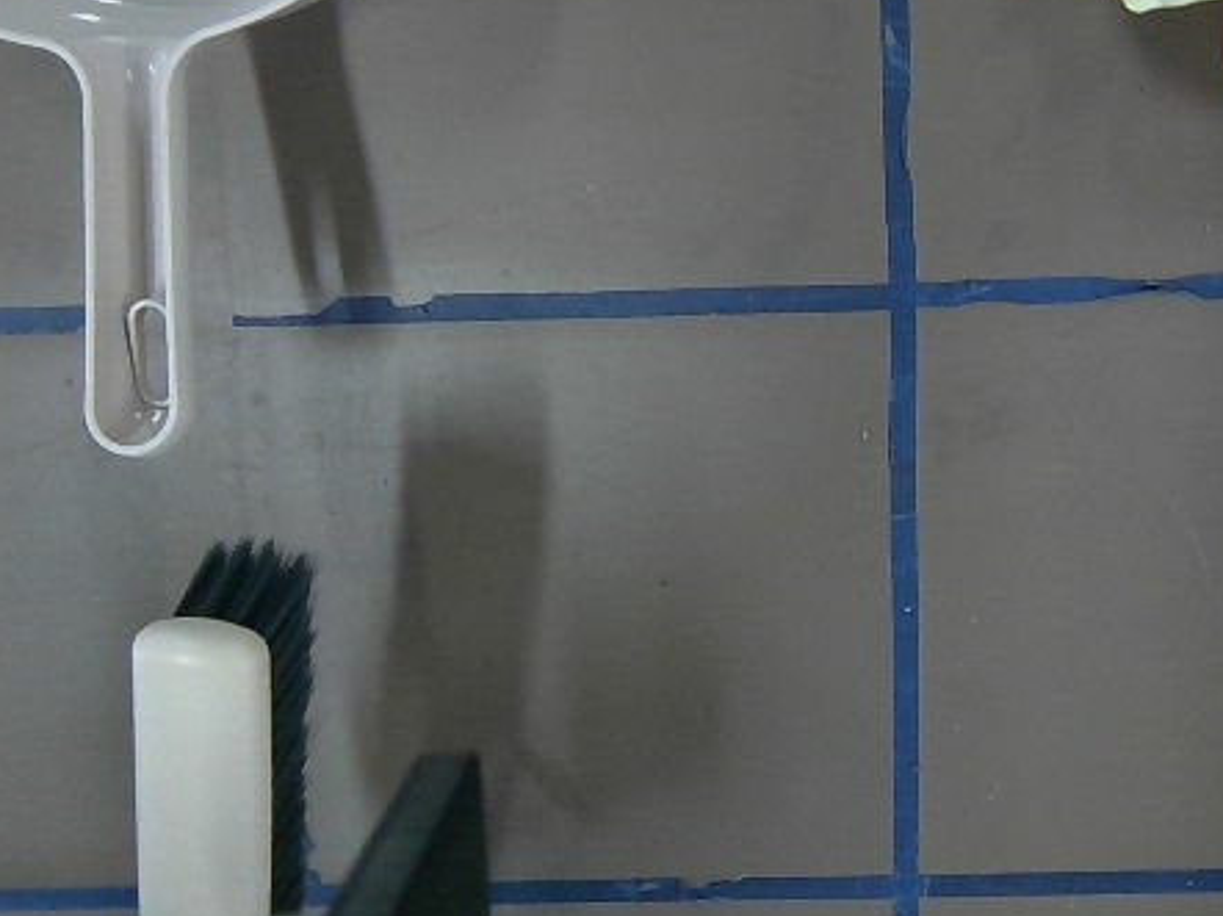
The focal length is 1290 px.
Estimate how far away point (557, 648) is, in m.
0.50
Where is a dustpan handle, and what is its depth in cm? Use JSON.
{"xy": [134, 106], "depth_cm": 41.0}
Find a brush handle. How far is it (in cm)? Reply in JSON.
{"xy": [200, 671], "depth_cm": 38.0}
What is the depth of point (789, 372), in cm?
48.1
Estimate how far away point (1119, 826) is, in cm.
50.8
